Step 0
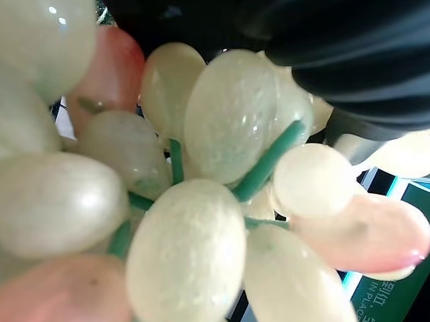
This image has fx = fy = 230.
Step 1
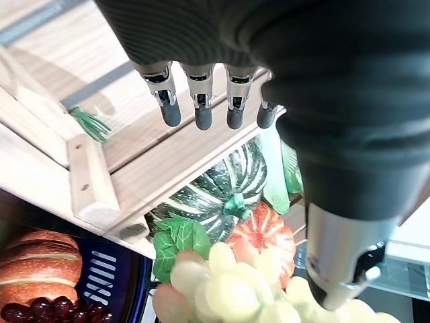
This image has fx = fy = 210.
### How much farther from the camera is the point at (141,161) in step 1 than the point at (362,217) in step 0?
15.9 centimetres

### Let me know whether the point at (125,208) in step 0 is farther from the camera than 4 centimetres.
yes

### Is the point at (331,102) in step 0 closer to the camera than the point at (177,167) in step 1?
yes

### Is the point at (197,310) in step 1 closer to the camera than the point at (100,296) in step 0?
no

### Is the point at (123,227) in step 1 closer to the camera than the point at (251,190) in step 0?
no

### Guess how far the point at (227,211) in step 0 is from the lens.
6.6 centimetres

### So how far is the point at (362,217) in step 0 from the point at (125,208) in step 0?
7.2 centimetres

